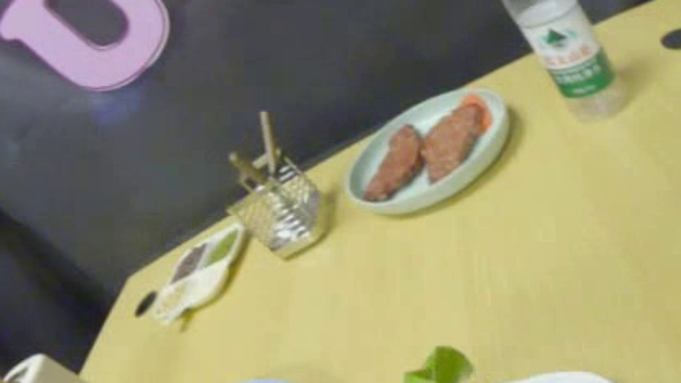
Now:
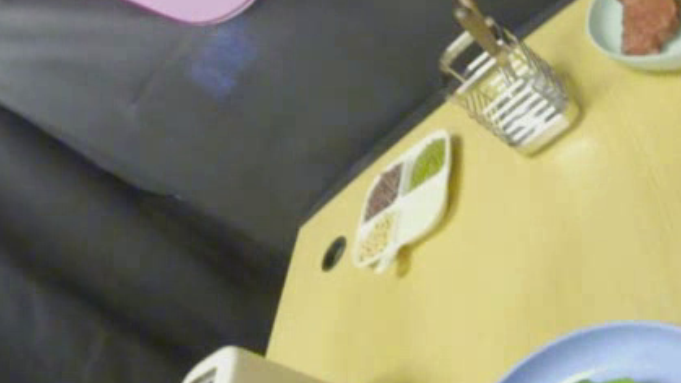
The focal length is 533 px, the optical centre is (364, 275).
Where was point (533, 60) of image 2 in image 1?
[308, 186]
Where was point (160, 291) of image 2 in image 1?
[2, 304]
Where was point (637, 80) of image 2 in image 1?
[368, 215]
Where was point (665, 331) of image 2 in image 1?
out of view
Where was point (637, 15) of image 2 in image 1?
[390, 162]
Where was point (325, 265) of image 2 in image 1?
[138, 311]
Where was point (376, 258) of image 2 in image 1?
[167, 314]
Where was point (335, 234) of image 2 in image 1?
[151, 288]
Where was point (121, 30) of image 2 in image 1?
[23, 76]
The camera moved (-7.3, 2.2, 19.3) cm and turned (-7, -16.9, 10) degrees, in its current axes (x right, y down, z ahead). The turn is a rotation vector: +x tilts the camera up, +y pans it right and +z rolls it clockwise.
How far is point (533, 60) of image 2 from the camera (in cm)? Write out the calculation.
Match in image 1: (308, 186)
Lens distortion: too large to triangulate
Depth by eye ~ 42.1 cm
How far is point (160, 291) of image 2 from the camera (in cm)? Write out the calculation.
Match in image 1: (2, 304)
Lens distortion: too large to triangulate
Depth by eye ~ 90.4 cm
